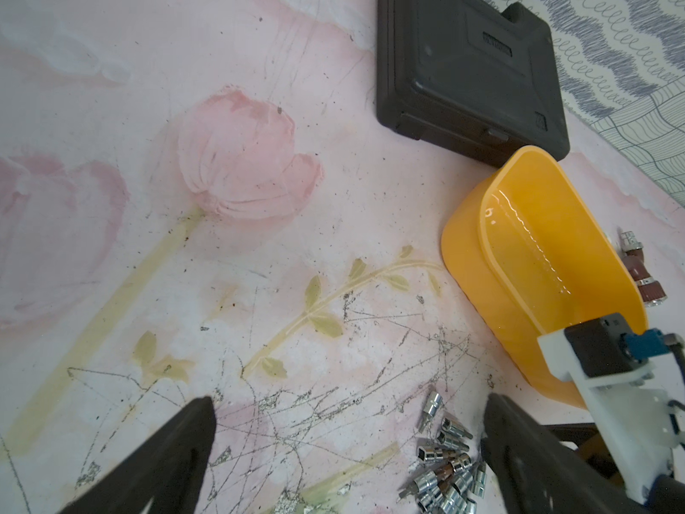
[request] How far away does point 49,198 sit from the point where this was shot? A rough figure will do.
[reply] The camera is 18 cm from point 49,198.
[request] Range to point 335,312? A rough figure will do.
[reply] 24 cm, roughly.
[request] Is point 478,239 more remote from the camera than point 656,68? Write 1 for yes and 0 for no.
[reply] 0
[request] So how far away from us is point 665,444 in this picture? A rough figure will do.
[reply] Looks like 18 cm.
